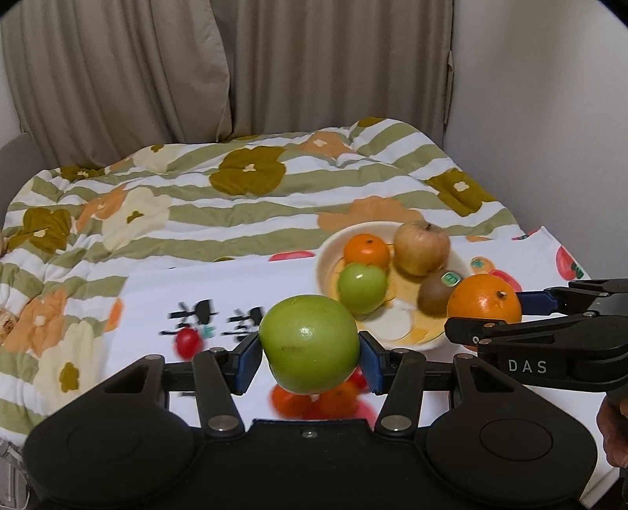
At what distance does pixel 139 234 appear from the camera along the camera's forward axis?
0.731 meters

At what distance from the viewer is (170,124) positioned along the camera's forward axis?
3.480 feet

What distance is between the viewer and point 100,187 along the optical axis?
3.144ft

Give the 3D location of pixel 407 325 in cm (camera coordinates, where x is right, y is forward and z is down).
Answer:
(10.8, 30.9, 5.9)

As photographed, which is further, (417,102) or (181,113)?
(417,102)

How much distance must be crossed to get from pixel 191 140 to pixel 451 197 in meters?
1.056

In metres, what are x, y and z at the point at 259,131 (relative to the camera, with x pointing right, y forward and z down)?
(-0.229, 1.218, -0.645)

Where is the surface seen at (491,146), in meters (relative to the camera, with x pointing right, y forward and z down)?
(0.756, 0.965, -0.521)

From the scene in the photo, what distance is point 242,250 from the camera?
69.9cm

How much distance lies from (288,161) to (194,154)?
0.417 meters

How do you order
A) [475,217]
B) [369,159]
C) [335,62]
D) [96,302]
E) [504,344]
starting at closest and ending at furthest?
[504,344]
[96,302]
[475,217]
[369,159]
[335,62]

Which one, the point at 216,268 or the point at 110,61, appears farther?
the point at 110,61

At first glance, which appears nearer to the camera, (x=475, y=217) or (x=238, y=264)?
(x=238, y=264)

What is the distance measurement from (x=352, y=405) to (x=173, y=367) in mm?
185

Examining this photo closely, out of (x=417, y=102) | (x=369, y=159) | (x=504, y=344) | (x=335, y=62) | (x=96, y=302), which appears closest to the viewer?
(x=504, y=344)

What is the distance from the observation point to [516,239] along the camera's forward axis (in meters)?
0.428

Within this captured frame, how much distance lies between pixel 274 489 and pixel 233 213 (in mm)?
799

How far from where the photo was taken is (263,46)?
93.8 cm

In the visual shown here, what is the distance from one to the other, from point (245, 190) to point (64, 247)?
648 millimetres

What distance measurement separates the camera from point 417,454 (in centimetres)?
5.0

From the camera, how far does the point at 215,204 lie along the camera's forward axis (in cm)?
81.5

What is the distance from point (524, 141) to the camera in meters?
0.774

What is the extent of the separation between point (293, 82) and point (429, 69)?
25.62 inches
